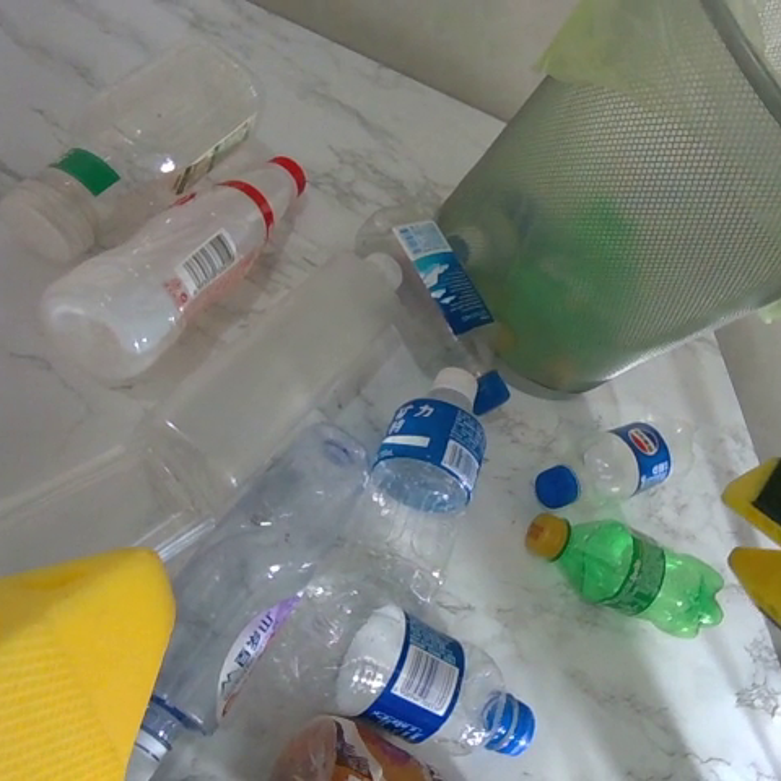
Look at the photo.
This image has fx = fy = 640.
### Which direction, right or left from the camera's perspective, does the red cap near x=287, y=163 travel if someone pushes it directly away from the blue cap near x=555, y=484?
left

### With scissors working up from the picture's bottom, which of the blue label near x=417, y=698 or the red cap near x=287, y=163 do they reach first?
the blue label

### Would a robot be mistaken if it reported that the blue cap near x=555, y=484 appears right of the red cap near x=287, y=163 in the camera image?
no

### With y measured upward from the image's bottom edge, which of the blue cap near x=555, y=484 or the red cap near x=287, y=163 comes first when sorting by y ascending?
the blue cap

